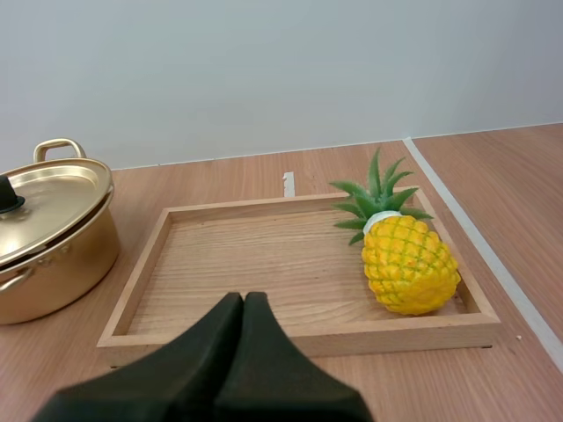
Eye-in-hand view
Input: how much further is the point at [79, 151] than the point at [441, 343] from the cam
(Unit: mm) Leave out the unit.
Output: 140
Input: What distance is the point at [498, 243] from the camera at, in mm? Leave out the unit.
Output: 292
Input: Tell me how far into the scene the point at [9, 239] sits, measured from the camera. (Unit: mm) Leave out the unit.
Output: 253
Input: Next: the point at [519, 68] or the point at [149, 321], which is closer to the camera?
Output: point at [149, 321]
Input: Does the point at [408, 41] fall at a range of less than 200 mm from the camera?
Output: No
